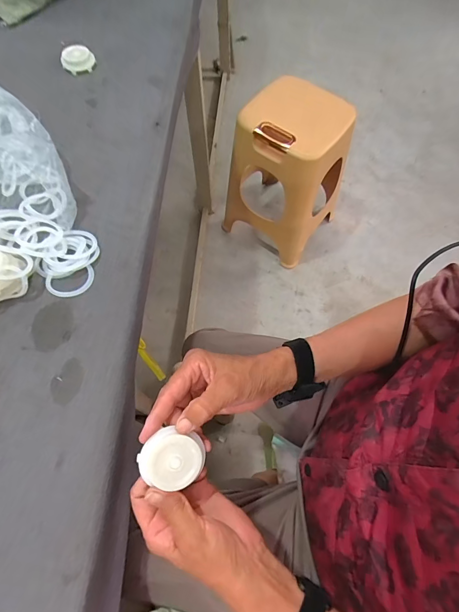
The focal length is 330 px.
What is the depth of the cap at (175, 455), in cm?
30.0
